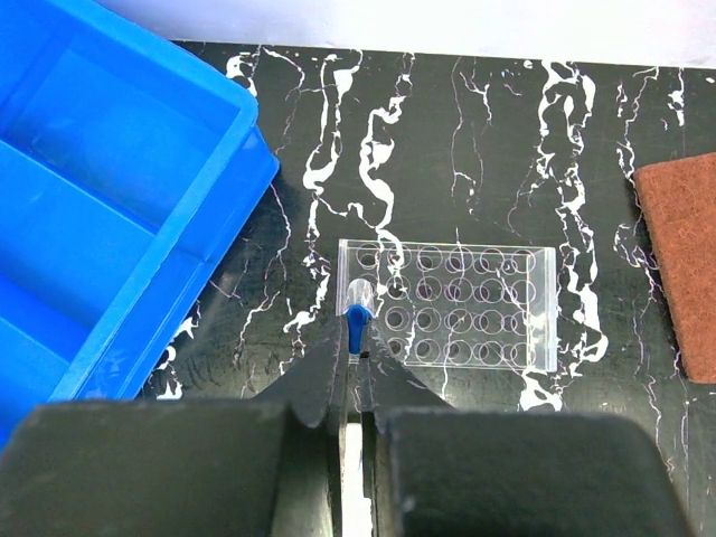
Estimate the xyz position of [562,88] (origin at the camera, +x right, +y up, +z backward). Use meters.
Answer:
(0.147, 0.134, -0.314)

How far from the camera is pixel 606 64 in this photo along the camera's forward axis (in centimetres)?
31.6

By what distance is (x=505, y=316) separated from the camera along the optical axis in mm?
271

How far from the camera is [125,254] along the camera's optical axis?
30.0cm

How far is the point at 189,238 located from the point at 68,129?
160 mm

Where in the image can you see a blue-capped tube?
[357,321]

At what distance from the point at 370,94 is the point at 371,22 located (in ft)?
0.151

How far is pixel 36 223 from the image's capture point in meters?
0.304

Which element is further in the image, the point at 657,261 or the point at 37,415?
the point at 657,261

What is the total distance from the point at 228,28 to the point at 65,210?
0.570 feet

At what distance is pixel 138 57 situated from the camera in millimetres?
244

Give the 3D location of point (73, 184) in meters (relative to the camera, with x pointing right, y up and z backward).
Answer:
(-0.174, 0.054, -0.262)

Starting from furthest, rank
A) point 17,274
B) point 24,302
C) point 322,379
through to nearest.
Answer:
point 17,274 > point 24,302 > point 322,379

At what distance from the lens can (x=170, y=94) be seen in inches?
10.96

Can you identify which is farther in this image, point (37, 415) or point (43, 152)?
point (43, 152)

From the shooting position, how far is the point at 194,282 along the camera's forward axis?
283mm

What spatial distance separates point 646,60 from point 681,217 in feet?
0.394

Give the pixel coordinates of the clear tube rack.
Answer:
(470, 308)

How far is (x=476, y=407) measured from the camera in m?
0.075
